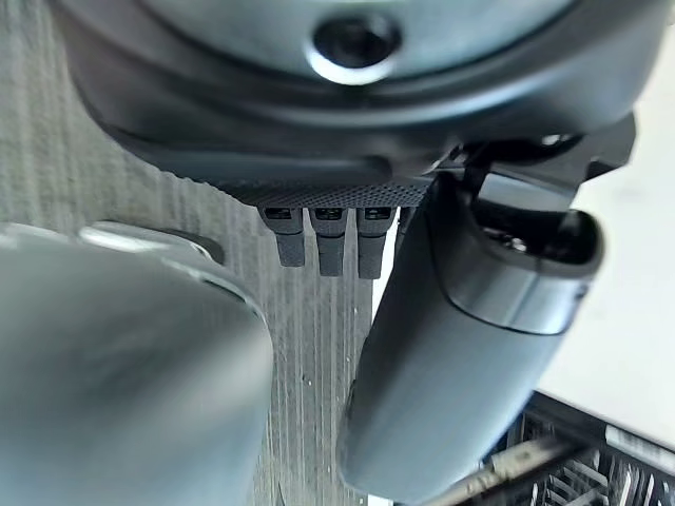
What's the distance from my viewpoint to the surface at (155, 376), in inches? Roughly 4.5 inches
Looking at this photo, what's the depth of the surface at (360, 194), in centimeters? Roughly 10.5 centimeters
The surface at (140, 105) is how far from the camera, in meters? Roughly 0.050 meters
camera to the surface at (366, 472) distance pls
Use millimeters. Roughly 83 millimeters
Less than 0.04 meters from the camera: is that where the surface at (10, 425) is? No
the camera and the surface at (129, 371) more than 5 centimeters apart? Yes
